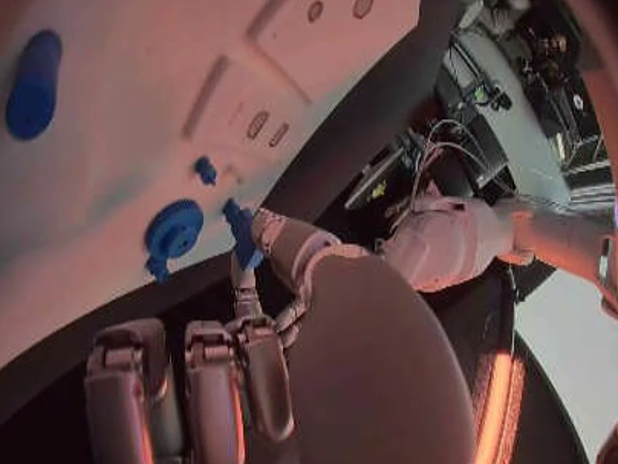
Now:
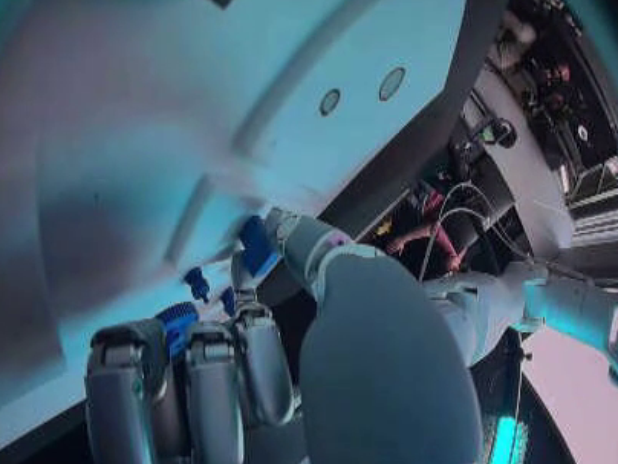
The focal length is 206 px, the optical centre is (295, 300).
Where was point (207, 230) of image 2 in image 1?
[220, 104]
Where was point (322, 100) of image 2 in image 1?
[309, 9]
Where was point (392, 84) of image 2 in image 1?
[364, 6]
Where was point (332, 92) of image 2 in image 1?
[316, 3]
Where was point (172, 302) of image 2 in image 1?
[180, 191]
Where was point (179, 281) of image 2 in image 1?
[190, 163]
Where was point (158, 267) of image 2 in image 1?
[176, 135]
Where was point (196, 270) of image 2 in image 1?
[205, 155]
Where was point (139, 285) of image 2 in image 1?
[159, 151]
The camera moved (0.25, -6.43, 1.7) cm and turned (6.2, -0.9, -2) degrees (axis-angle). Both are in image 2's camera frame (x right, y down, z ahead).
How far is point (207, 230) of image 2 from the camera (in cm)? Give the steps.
Match in image 1: (220, 104)
Lens distortion: too large to triangulate
Depth ≈ 10.4 cm
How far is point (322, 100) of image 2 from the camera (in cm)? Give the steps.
Match in image 1: (309, 9)
Lens distortion: too large to triangulate
Depth ≈ 7.8 cm
